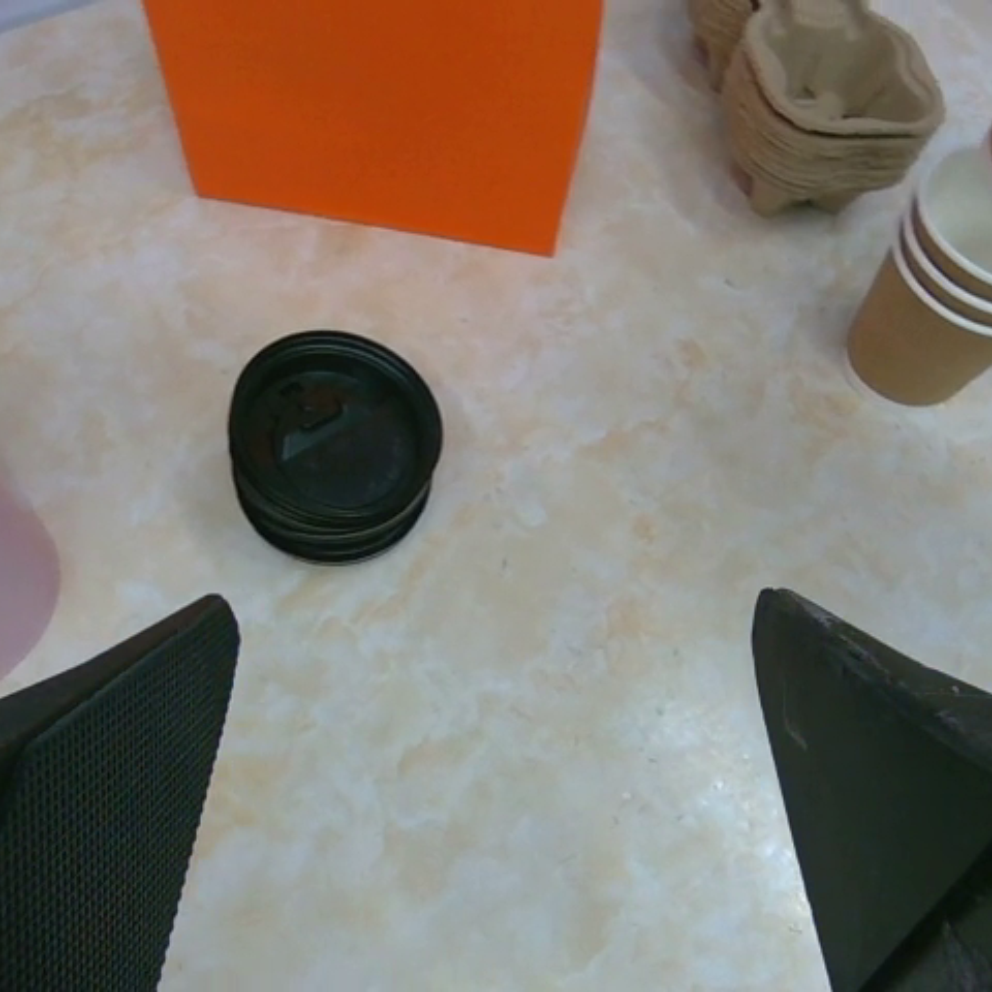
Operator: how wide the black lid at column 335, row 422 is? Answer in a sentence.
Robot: The black lid at column 335, row 422 is roughly 9.1 centimeters across.
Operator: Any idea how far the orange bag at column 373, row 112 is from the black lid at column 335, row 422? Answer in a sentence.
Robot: The distance of the orange bag at column 373, row 112 from the black lid at column 335, row 422 is about 16.3 centimeters.
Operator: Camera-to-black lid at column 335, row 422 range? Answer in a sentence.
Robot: Seen from the camera, the black lid at column 335, row 422 lies at a depth of 40.0 centimeters.
